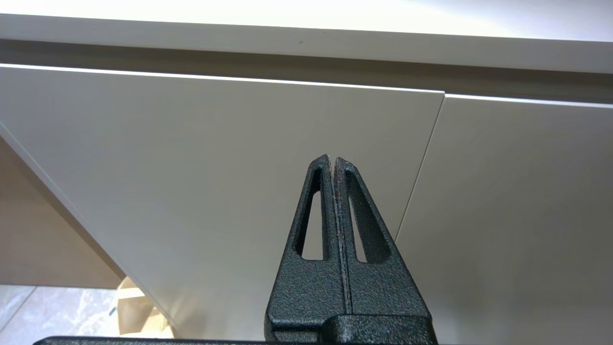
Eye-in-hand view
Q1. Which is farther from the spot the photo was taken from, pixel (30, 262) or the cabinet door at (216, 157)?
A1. I'd go with pixel (30, 262).

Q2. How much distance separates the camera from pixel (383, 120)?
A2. Approximately 12.0 in.

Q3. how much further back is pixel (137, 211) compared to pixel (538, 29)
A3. Roughly 9.9 in.

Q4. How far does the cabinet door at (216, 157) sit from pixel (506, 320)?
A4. It comes to 23.4 in.

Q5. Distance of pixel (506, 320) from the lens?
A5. Around 22.5 in.

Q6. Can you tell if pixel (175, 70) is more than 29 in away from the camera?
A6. no

